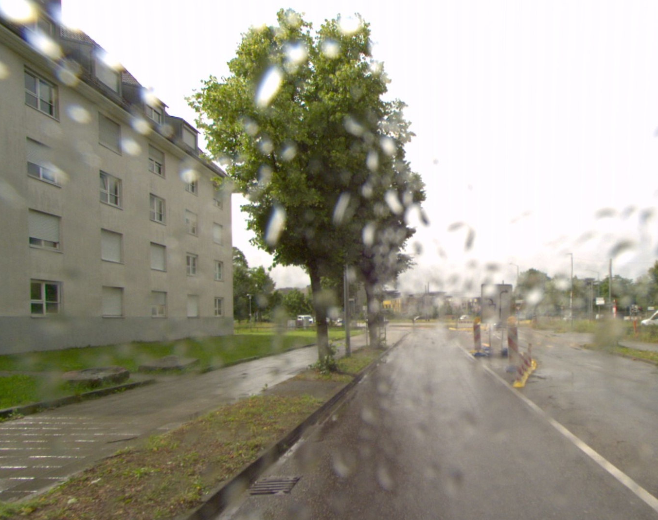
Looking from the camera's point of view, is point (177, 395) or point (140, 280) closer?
point (177, 395)

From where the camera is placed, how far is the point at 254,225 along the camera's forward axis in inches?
391

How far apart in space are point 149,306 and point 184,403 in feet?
63.0

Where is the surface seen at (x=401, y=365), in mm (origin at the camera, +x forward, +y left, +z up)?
(15176, -2655, -3707)

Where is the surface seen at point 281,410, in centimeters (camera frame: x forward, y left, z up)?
(764, 75, -257)

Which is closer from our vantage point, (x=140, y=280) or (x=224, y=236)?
(x=140, y=280)

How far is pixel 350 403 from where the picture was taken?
28.7 feet

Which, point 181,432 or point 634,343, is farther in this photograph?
point 634,343

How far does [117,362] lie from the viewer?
53.2 ft

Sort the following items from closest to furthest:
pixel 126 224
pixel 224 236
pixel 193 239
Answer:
pixel 126 224 < pixel 193 239 < pixel 224 236

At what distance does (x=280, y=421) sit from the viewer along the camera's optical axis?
686 cm

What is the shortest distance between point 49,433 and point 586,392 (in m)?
9.27

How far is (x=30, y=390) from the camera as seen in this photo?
10.2 meters

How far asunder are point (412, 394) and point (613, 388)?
4567mm

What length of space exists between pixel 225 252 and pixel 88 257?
540 inches

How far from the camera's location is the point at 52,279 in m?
20.8

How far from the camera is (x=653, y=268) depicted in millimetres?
66549

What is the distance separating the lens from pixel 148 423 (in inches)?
283

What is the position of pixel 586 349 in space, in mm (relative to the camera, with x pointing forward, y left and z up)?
(18728, -12283, -4105)

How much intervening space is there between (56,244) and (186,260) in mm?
9793

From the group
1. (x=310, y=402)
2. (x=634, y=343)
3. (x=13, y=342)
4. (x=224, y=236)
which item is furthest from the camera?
(x=224, y=236)

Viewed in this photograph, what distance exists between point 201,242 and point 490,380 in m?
25.6

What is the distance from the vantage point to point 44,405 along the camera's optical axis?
862 centimetres
